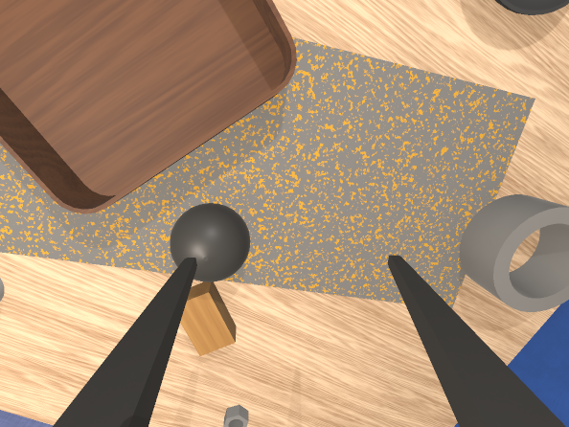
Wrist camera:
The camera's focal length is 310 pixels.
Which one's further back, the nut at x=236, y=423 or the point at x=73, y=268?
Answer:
The nut at x=236, y=423, by depth.
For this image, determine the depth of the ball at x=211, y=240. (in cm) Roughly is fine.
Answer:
23 centimetres from the camera.
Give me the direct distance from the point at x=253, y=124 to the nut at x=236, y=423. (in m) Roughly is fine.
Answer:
I get 0.34 metres.
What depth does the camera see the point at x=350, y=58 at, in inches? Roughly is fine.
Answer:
The depth is 10 inches.
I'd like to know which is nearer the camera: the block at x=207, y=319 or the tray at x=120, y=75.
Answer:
That would be the tray.
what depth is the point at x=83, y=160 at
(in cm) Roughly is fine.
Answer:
The camera is 26 centimetres from the point at x=83, y=160.
